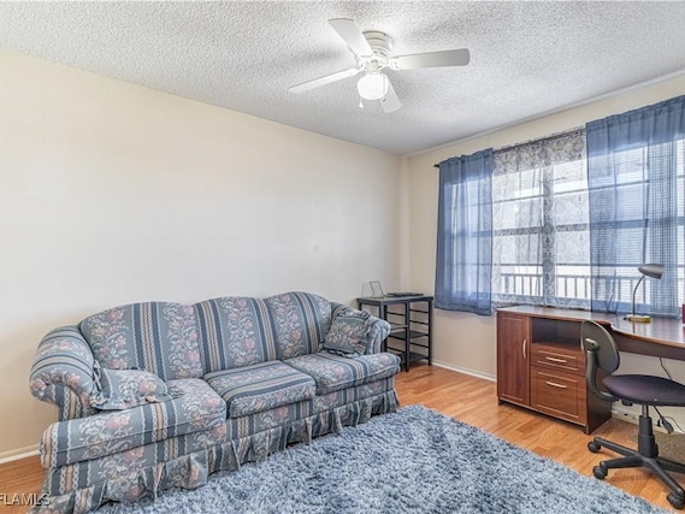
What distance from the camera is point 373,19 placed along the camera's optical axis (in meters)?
2.06

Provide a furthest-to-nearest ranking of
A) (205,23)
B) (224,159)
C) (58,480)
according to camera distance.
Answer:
(224,159), (205,23), (58,480)

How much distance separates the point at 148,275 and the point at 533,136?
12.1 feet

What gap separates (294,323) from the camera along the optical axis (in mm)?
3268

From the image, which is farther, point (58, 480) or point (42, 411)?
point (42, 411)

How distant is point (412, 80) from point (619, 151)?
1753 millimetres

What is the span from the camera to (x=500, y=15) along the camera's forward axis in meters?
1.99

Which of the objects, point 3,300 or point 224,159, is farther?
point 224,159

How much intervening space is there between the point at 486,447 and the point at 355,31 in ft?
8.60

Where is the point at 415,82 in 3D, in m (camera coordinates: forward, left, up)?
(2.80, -0.57, 1.35)

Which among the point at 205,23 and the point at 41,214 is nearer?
the point at 205,23

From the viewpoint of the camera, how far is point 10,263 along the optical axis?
2.46 m

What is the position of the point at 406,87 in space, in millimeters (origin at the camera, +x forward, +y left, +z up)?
(2883, -510, 1347)

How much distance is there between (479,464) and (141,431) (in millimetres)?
1955

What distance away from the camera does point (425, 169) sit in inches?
182

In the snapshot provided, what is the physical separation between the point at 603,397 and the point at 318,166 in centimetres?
320

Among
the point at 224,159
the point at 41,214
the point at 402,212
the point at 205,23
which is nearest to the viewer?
the point at 205,23

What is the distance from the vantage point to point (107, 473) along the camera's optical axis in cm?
190

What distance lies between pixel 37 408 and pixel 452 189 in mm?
4133

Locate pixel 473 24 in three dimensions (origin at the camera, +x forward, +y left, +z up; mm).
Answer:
(2082, -759, 1339)

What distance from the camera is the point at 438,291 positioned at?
170 inches

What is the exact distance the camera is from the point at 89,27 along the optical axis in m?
2.19

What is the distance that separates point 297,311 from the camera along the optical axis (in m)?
3.35
